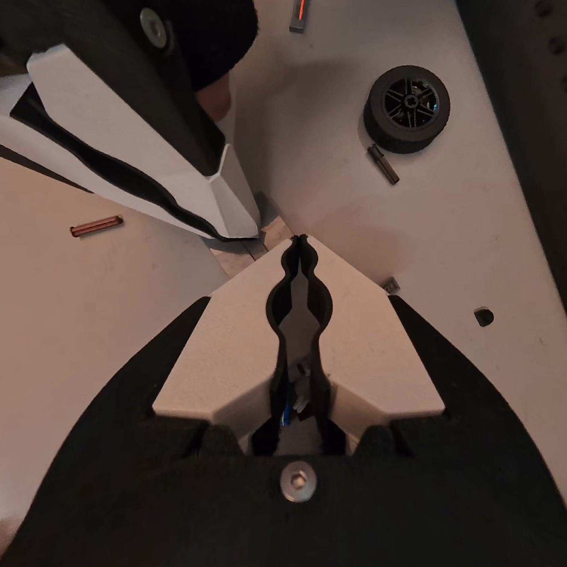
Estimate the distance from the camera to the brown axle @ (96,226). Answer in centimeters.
About 16.1 cm
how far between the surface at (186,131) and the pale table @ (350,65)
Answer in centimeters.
About 14.3 cm
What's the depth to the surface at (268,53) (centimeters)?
About 16.7 cm
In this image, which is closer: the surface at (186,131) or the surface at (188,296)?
The surface at (186,131)
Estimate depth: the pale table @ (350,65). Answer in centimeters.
About 16.5 cm
